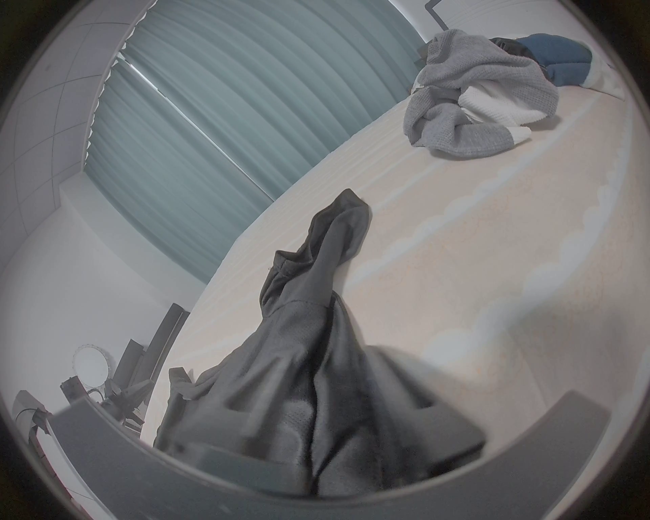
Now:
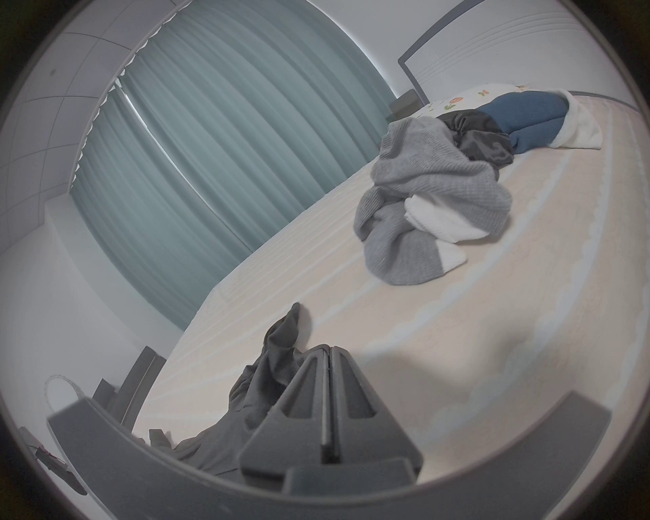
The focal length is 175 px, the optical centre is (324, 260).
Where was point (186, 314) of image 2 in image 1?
[210, 269]
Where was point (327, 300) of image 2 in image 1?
[384, 189]
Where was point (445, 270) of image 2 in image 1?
[514, 141]
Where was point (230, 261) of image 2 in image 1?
[252, 212]
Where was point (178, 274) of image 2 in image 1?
[202, 230]
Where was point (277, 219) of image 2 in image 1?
[301, 166]
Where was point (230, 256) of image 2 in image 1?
[252, 207]
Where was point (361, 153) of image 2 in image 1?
[389, 96]
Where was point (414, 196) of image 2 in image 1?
[470, 88]
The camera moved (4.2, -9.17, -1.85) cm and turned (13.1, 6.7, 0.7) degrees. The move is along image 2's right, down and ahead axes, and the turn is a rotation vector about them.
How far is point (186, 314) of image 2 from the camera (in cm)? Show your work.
In image 1: (210, 269)
Lens distortion: too large to triangulate
Estimated depth ≈ 172.7 cm
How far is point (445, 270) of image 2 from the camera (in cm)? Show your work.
In image 1: (514, 141)
Lens distortion: too large to triangulate
Estimated depth ≈ 14.0 cm
